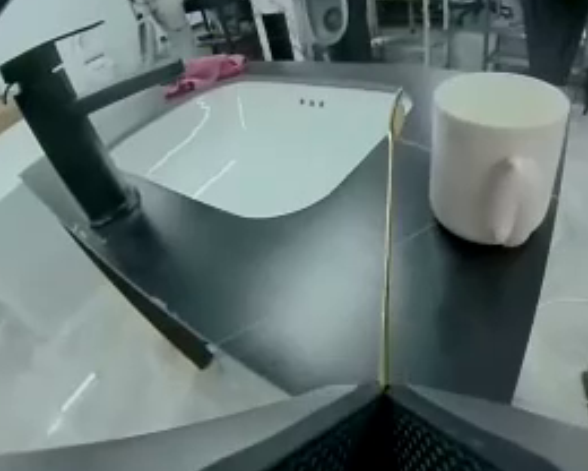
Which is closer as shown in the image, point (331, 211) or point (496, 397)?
point (496, 397)

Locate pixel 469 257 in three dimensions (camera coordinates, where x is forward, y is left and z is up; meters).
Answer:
(0.202, -0.113, -0.015)

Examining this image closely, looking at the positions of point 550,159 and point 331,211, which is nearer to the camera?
point 550,159

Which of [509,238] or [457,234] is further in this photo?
[457,234]

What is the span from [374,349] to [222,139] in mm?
390

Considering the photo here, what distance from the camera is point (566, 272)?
0.914m

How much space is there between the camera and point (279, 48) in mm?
2710

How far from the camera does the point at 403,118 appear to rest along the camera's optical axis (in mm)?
365

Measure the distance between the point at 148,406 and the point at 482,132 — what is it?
1222mm

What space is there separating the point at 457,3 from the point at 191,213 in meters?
3.105

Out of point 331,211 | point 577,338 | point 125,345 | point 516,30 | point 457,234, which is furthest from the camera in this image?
point 516,30

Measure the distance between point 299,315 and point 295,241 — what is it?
0.067 m

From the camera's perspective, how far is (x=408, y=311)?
19.1cm

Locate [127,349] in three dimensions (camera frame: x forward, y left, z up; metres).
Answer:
(1.232, 0.619, -0.412)

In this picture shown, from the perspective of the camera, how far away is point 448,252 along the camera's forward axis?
8.32 inches

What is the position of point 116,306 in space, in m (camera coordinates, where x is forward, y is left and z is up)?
(1.406, 0.741, -0.292)

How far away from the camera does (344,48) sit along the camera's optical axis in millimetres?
2237

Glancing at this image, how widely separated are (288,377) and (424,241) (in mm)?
126

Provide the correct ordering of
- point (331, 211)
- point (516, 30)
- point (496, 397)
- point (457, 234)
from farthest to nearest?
point (516, 30)
point (331, 211)
point (457, 234)
point (496, 397)

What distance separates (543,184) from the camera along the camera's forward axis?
0.158 m

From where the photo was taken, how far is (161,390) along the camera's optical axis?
1.079 m

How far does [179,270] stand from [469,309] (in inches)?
8.38

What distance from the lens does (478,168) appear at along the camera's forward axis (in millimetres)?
165
